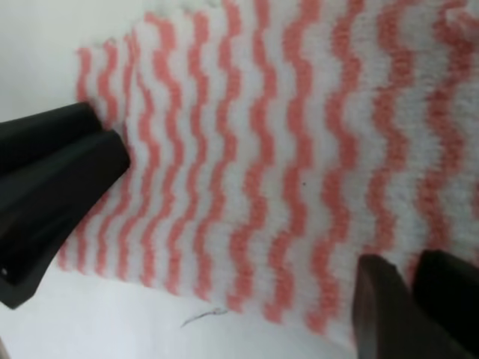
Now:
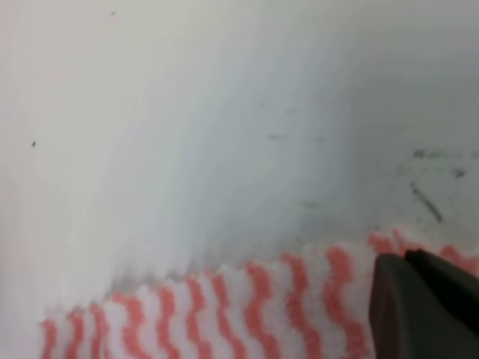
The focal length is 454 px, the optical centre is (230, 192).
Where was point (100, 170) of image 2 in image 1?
out of view
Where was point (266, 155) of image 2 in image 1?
out of view
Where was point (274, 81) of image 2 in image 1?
out of view
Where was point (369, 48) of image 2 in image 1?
out of view
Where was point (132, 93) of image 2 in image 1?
out of view
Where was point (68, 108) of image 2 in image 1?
out of view
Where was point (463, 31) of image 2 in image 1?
out of view
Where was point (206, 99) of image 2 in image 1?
out of view
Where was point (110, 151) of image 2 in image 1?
out of view
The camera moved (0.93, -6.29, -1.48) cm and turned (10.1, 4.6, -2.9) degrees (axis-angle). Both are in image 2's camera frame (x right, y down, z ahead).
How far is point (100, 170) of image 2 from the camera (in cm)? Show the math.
In image 1: out of view, so can't triangulate
Estimated depth ≈ 22.6 cm
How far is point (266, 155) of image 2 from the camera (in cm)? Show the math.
In image 1: out of view, so can't triangulate
Estimated depth ≈ 17.8 cm
